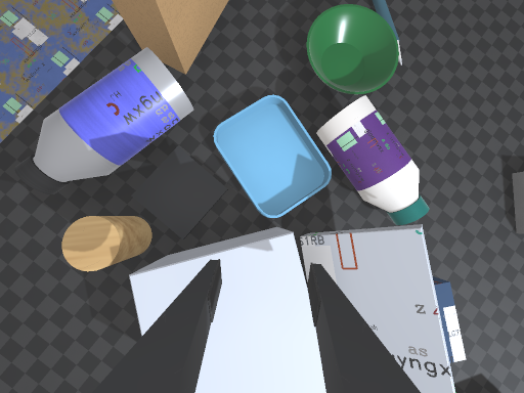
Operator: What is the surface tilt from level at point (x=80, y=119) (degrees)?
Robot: 3 degrees
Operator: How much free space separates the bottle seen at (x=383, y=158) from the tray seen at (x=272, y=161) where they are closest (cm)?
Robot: 0.6 cm
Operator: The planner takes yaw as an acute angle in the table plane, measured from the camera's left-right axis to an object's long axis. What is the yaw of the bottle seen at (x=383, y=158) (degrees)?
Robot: 55 degrees
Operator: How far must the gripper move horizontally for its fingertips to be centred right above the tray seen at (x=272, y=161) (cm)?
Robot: 8.7 cm
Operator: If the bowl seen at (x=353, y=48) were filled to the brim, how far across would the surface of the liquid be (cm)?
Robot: 8.3 cm
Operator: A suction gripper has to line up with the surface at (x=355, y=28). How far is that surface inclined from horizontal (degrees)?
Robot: 47 degrees
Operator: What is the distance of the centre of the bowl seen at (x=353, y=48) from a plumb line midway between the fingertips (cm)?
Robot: 20.4 cm
